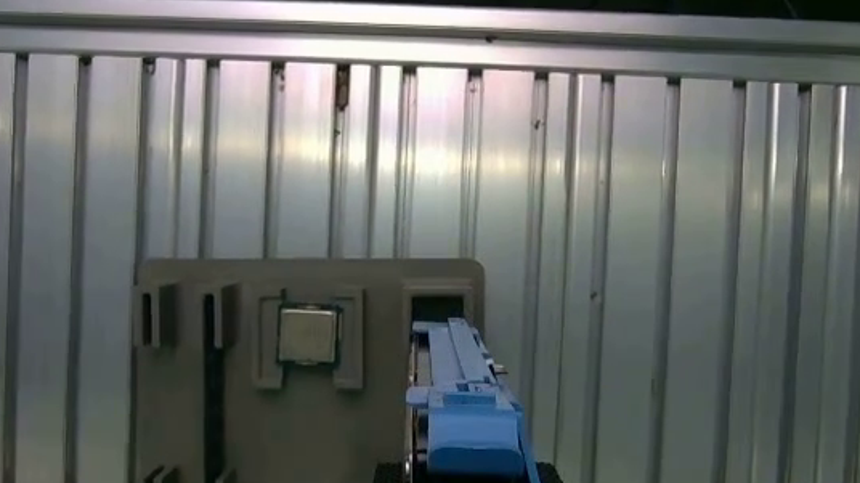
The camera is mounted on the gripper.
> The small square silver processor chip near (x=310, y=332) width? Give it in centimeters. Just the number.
3.3
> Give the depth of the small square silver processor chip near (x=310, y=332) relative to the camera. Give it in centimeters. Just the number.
36.5
